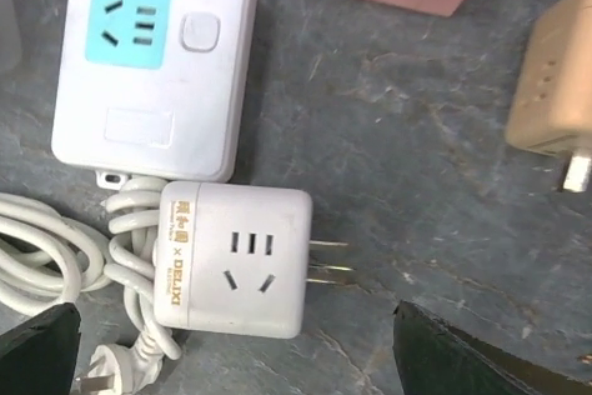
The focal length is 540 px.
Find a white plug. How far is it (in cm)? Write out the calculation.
Pixel: (232, 229)
Edge pixels: (156, 252), (307, 266)
Span in pixels = √((307 − 156)² + (266 − 252)²) = 152 px
Physical span ≈ 5.6 cm
Distance from the camera = focal length × physical span ÷ span in pixels = 540 × 5.6 ÷ 152 = 19.9 cm
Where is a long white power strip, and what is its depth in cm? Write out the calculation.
Pixel: (162, 4)
Edge pixels: (62, 55), (245, 76)
Span in pixels = √((245 − 62)² + (76 − 55)²) = 184 px
Physical span ≈ 7.9 cm
Distance from the camera = focal length × physical span ÷ span in pixels = 540 × 7.9 ÷ 184 = 23.2 cm
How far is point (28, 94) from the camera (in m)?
0.263
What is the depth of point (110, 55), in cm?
22.7
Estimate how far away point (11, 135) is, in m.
0.265
